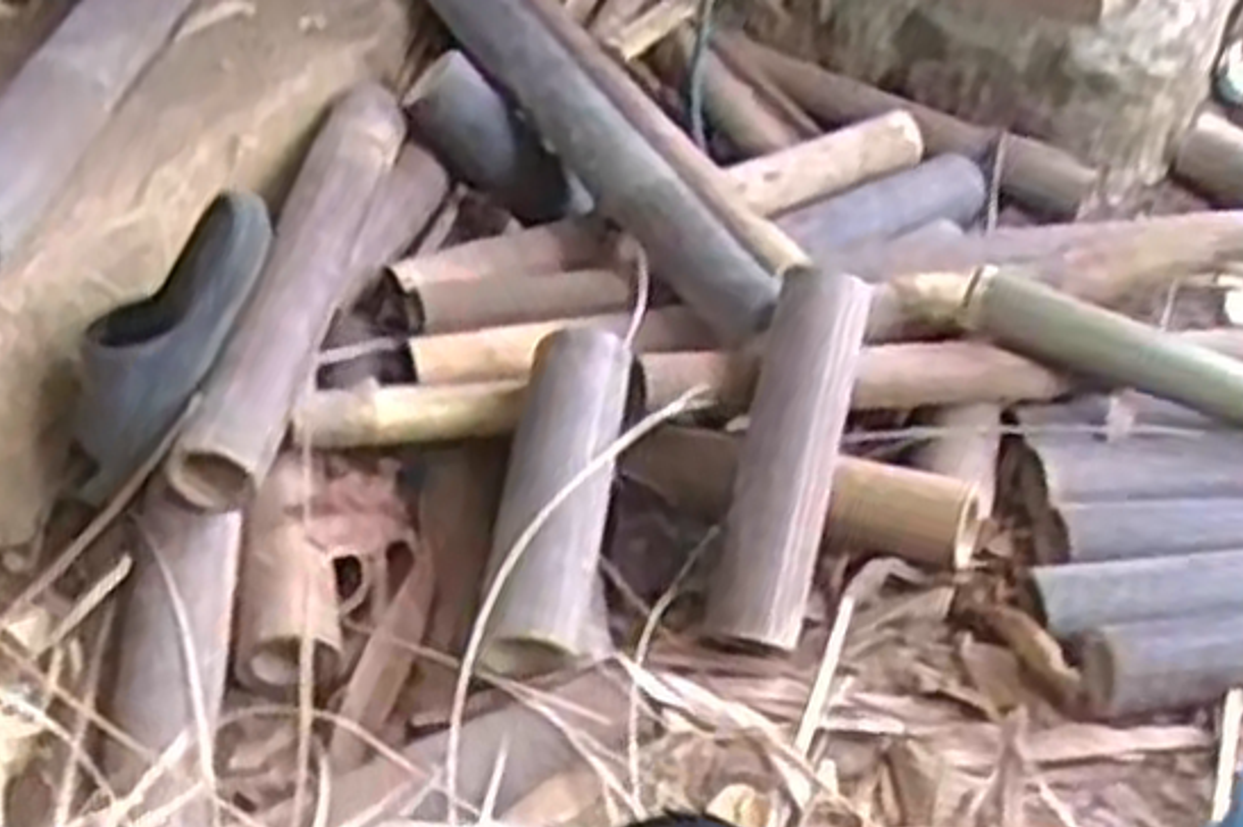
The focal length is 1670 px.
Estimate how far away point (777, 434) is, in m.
1.464
